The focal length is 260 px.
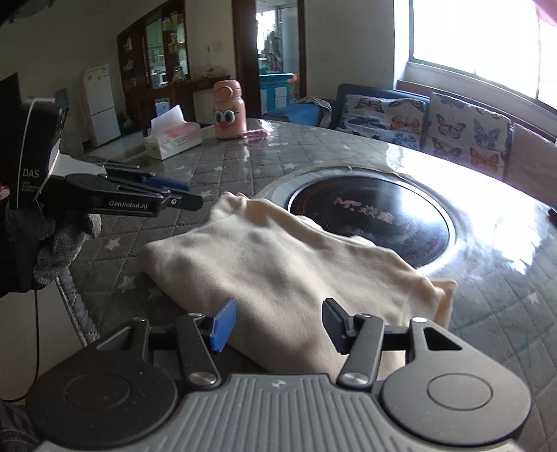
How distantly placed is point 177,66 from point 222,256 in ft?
11.001

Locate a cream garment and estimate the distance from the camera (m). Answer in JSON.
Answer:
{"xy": [285, 264], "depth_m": 0.224}

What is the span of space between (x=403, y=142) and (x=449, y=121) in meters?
0.387

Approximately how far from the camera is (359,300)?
0.199 meters

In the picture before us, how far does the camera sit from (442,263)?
0.253 metres

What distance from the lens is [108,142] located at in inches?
142.09

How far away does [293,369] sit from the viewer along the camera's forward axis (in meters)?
0.153

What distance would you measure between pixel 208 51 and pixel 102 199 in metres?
3.178

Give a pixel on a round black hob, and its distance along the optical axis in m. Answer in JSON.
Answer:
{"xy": [372, 223], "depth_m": 0.322}

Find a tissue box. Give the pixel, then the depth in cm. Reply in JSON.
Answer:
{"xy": [172, 137], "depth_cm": 52.6}

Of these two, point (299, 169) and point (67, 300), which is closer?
point (67, 300)

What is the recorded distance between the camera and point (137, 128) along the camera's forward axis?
376.4 centimetres

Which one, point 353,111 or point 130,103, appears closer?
point 353,111

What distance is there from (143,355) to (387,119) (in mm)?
1894

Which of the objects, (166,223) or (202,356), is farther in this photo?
(166,223)

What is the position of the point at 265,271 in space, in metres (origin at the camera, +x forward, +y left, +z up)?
(0.221, 0.012, -0.027)

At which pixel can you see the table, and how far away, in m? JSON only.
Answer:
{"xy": [230, 163], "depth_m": 0.482}

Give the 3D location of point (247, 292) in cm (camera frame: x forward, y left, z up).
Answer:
(20.2, 2.5, -4.1)

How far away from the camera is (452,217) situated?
328mm

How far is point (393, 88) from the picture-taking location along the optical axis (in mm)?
1639

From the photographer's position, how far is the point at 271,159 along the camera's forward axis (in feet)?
1.616

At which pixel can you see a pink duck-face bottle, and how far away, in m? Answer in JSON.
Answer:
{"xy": [228, 110], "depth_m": 0.566}
